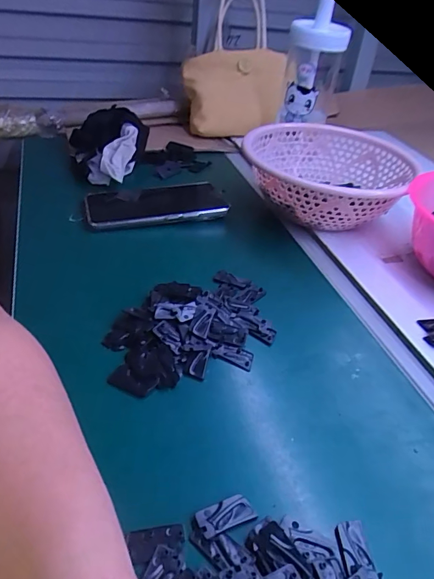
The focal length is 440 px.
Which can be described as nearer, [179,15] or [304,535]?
[304,535]

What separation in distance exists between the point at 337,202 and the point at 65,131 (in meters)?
0.507

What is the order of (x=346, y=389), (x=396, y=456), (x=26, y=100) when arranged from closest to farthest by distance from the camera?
(x=396, y=456), (x=346, y=389), (x=26, y=100)

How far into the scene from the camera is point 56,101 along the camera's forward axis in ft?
2.944

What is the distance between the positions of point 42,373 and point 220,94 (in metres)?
0.620

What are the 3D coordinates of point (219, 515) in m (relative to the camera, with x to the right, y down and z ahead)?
(0.001, 0.131, 0.256)

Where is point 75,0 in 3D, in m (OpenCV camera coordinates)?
(-0.257, -0.525, 0.801)

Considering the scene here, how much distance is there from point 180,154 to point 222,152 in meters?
0.071

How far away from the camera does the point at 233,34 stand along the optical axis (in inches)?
34.33

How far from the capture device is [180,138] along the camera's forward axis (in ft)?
2.291

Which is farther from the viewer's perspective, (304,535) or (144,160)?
(144,160)

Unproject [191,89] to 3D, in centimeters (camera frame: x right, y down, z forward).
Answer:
(-4.0, -31.5, 69.3)

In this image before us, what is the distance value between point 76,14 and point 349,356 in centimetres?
80.2

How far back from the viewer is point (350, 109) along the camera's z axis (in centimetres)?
82.6

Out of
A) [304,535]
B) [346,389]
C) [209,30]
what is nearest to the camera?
[304,535]

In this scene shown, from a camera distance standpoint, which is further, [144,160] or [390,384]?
[144,160]

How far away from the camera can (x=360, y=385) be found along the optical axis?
0.346 m

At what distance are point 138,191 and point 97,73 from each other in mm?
451

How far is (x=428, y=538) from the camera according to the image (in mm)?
260

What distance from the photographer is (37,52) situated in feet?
2.730

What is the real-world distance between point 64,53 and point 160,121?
0.262m

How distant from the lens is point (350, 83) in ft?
2.890

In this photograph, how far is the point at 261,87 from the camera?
2.328 feet
